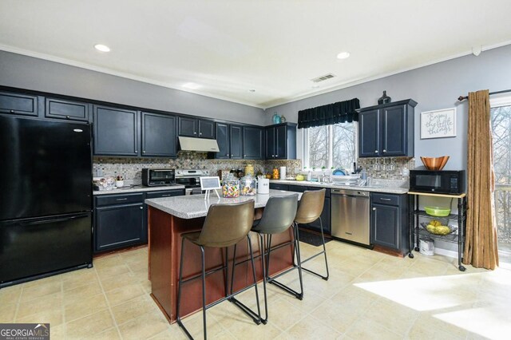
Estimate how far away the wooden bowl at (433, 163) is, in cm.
331.9
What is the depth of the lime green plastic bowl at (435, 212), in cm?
319.9
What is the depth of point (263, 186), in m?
2.75
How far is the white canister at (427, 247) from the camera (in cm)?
337.9
